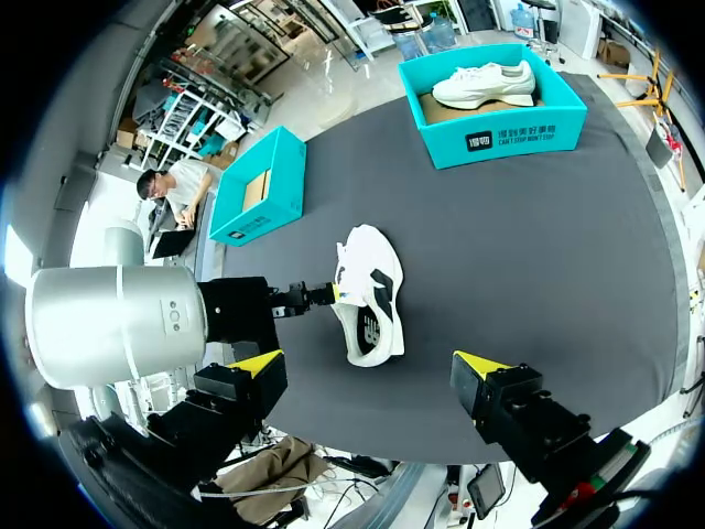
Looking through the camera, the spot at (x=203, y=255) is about 1.131 meters away.
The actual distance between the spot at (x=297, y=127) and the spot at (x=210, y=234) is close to 2.094 meters.
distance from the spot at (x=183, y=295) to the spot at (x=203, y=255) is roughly 1.313 meters
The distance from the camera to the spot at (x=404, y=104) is 0.557 meters.
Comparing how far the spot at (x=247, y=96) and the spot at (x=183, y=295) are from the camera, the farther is the spot at (x=247, y=96).
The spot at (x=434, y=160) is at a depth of 0.445 meters.
